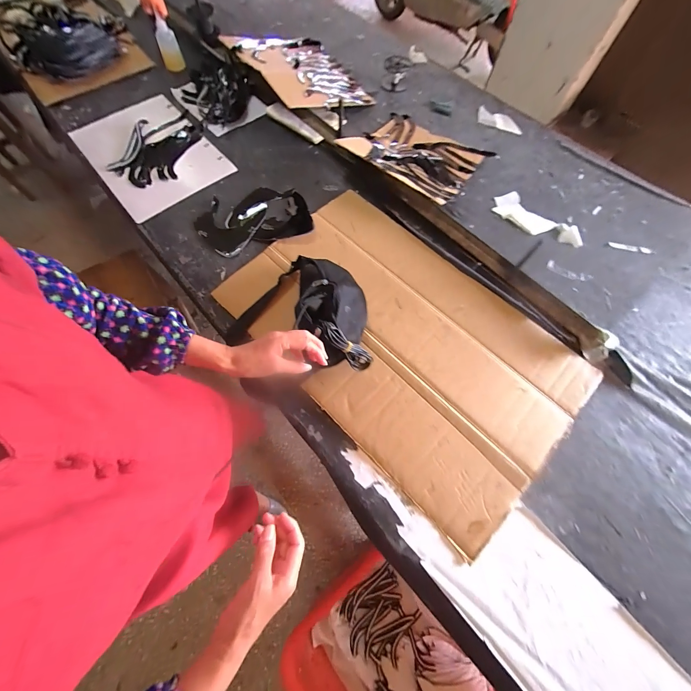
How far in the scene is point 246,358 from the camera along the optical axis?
16.30 inches

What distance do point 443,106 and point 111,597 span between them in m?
1.43

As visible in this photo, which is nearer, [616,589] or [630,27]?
[616,589]

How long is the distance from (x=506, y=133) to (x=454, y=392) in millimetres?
978

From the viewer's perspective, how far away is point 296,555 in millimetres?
385

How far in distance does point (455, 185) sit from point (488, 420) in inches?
27.20

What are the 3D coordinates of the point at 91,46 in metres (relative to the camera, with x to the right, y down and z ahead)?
(-0.949, -1.118, 1.118)

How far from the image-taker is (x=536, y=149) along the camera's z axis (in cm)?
98.3

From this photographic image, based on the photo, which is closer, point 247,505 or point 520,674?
point 520,674

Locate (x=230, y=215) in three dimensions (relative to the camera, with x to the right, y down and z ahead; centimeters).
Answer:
(-31.8, -36.0, 83.0)

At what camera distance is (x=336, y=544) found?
1209 mm

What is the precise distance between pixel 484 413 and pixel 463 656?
1.02 meters

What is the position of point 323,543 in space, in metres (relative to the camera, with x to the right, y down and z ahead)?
(-0.090, 0.800, 1.210)

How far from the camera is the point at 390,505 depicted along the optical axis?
566mm

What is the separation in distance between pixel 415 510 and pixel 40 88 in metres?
1.88

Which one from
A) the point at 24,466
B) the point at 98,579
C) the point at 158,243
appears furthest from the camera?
the point at 158,243

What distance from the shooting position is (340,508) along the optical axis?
1.26 m

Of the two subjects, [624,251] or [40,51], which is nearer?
[624,251]

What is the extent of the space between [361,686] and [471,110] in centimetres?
202.3

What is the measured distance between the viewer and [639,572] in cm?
53.9

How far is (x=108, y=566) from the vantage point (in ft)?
0.79

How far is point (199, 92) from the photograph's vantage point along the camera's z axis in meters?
1.09

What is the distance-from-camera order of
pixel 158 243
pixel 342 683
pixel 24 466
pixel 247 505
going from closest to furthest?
1. pixel 24 466
2. pixel 158 243
3. pixel 247 505
4. pixel 342 683
